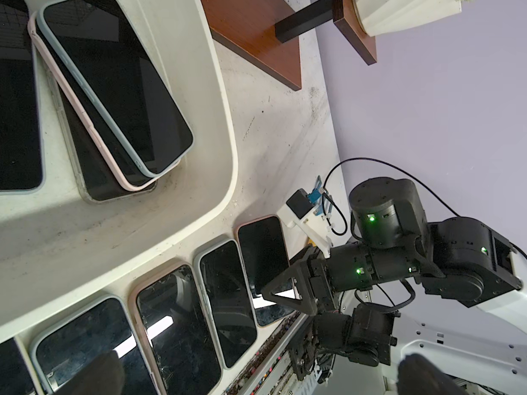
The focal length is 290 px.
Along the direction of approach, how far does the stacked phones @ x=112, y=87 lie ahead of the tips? 0.211 meters.
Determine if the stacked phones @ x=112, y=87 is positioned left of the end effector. Yes.
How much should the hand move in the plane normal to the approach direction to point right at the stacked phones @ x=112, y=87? Left: 0.134 meters and up: 0.061 meters.
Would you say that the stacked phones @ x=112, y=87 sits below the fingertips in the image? No.
